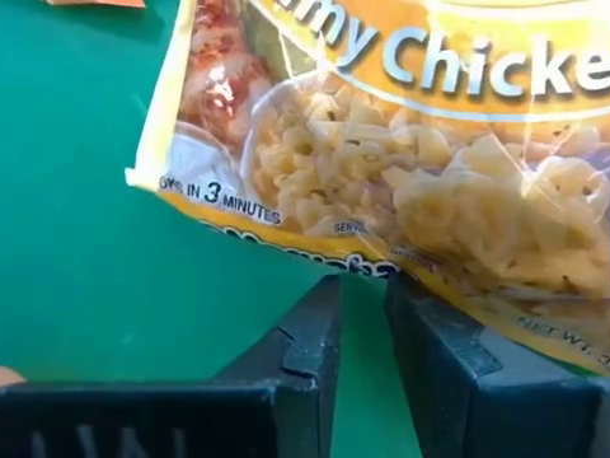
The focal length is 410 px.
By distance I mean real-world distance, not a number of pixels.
The segment joining the point at x=573, y=199 and the point at x=169, y=149 has a length of 8.2 cm.
The point at x=355, y=120 lies at roughly 7.9 cm from the camera.
Given the point at x=603, y=110 and the point at x=169, y=149, the farther one from the lens is the point at x=169, y=149.
The distance between the lens and the point at x=437, y=377 is 7.4 cm.
The point at x=603, y=110 and the point at x=315, y=328 sit about 6.4 cm from each other.
The point at x=573, y=199 lies at roughly 6.9 cm from the camera.
The distance from the camera to the point at x=315, y=328 is 7.5 cm.
